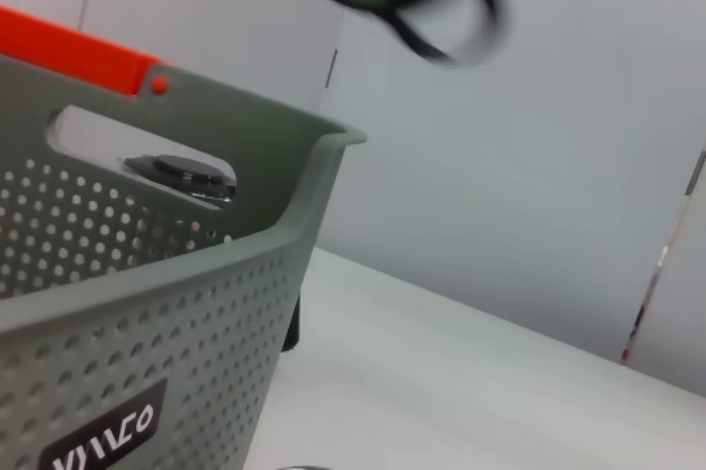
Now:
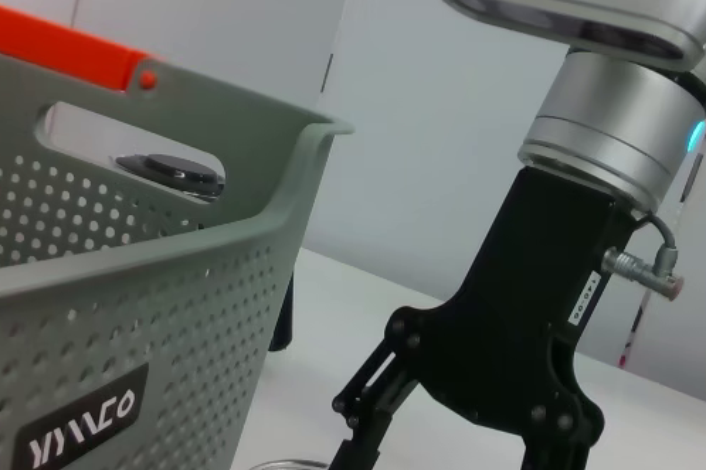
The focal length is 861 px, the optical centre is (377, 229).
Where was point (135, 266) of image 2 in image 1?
[156, 287]
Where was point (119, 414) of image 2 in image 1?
[138, 428]
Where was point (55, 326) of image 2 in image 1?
[80, 346]
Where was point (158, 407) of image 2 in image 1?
[175, 419]
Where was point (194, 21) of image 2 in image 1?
[201, 19]
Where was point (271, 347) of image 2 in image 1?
[281, 350]
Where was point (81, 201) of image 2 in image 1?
[92, 205]
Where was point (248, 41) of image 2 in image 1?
[254, 38]
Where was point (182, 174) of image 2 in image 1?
[190, 176]
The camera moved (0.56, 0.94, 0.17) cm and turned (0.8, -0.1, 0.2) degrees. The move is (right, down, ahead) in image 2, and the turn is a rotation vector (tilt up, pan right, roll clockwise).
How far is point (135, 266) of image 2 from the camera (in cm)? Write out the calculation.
Match in image 1: (156, 287)
Lens distortion: small
Without the rotation = (156, 287) rotated by (-0.8, 0.1, -0.2) degrees = (158, 300)
Disparity in y = 300 - 266 = 34 px
Pixels from centre = 300 - 229 = 71 px
Depth = (focal length * move down - pixels from centre * move ahead) / disparity = (861 * 0.94 - 71 * 0.17) / 34 = (809.34 - 12.07) / 34 = 797.27 / 34 = 23.4 cm
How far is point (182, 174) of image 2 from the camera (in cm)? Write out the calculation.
Match in image 1: (190, 176)
Lens distortion: small
Without the rotation = (190, 176) rotated by (-0.8, 0.1, -0.2) degrees = (192, 189)
Disparity in y = 189 - 174 = 15 px
Pixels from centre = 189 - 229 = -40 px
Depth = (focal length * move down - pixels from centre * move ahead) / disparity = (861 * 0.94 - (-40) * 0.17) / 15 = (809.34 - (-6.8)) / 15 = 816.14 / 15 = 54.4 cm
